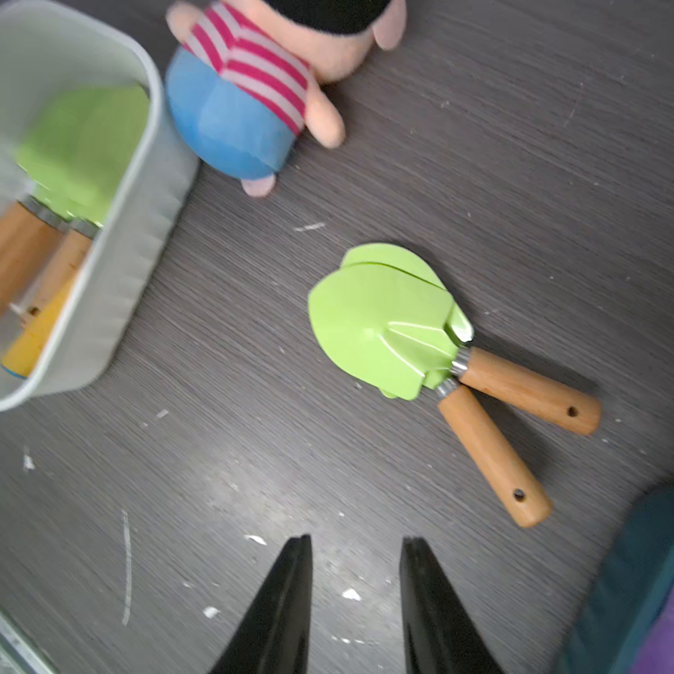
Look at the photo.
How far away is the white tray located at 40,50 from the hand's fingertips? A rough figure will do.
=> Around 0.38 m.
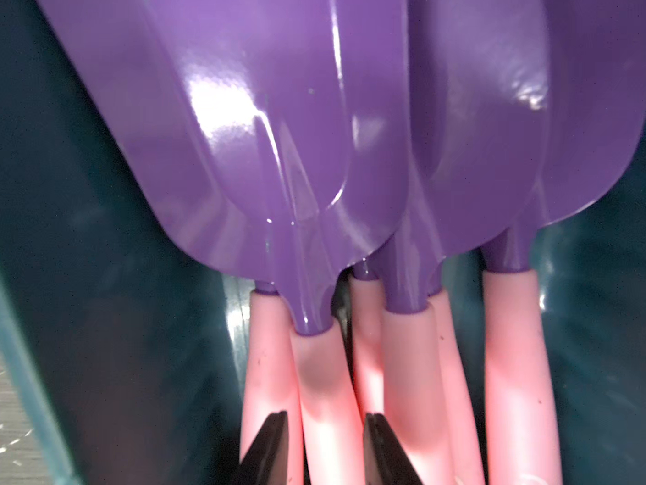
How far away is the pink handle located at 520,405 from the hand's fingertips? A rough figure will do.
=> Around 0.06 m.
